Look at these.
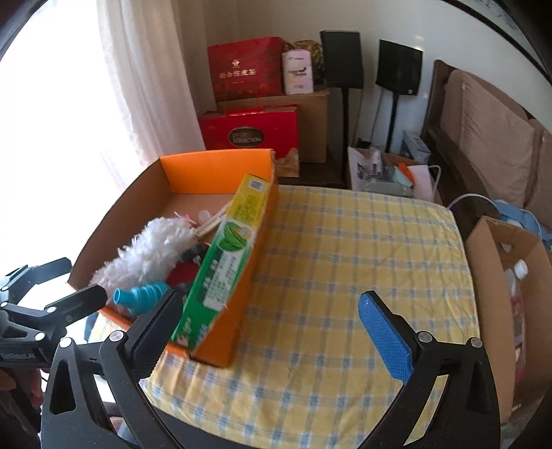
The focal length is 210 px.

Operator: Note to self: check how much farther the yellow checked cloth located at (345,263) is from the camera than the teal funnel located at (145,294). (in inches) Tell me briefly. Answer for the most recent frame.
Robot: by 2.7 in
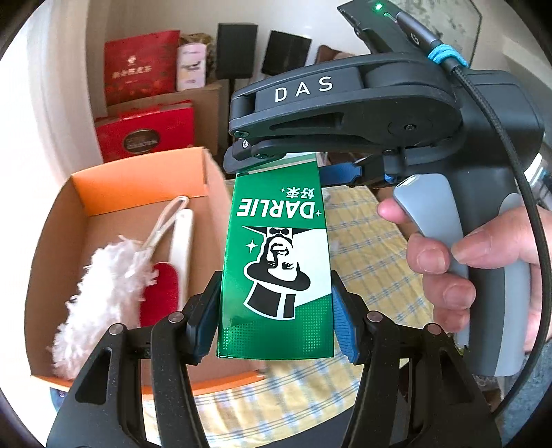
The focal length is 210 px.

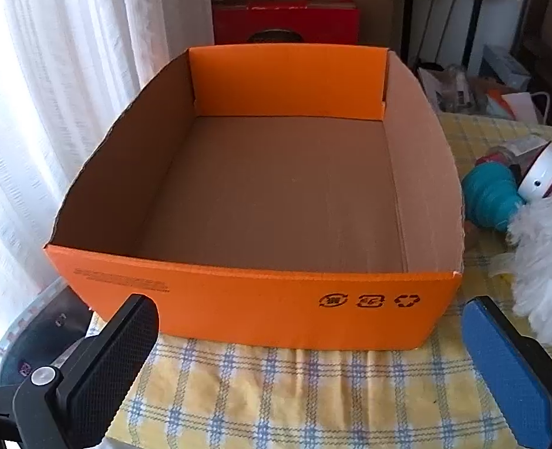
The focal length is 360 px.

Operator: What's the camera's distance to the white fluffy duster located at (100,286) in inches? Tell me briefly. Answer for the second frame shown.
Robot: Around 6.0 in.
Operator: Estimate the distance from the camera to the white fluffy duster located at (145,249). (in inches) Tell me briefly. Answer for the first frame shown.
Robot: Approximately 9.5 in.
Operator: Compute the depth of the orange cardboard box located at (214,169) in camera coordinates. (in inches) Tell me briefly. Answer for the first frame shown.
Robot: About 14.3 in.
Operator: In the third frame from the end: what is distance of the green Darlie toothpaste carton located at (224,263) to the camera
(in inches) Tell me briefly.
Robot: Maybe 8.6 in.
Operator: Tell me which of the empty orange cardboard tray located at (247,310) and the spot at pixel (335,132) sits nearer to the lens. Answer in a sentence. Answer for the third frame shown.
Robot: That's the empty orange cardboard tray located at (247,310).
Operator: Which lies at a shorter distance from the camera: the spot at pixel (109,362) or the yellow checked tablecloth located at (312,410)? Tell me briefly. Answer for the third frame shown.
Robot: Going with the spot at pixel (109,362).
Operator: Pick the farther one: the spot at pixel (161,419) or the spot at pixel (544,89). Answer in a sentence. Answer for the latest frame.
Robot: The spot at pixel (544,89) lies farther out.
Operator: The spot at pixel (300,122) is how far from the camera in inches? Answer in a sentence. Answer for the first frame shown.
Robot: It's about 25.4 in away.
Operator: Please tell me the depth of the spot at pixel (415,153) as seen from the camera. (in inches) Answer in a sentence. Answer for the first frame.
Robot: I'd say 28.1 in.
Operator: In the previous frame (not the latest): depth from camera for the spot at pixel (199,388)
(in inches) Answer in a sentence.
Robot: That's 4.1 in.
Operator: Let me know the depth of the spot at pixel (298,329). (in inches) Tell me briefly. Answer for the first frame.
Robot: 8.9 in, roughly.
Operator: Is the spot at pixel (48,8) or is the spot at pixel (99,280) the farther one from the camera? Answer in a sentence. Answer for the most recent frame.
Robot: The spot at pixel (48,8) is further away.
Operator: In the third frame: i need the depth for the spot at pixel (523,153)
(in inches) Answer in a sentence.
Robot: It's roughly 12.7 in from the lens.
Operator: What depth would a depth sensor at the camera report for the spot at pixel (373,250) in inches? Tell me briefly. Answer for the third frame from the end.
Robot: Around 11.2 in.
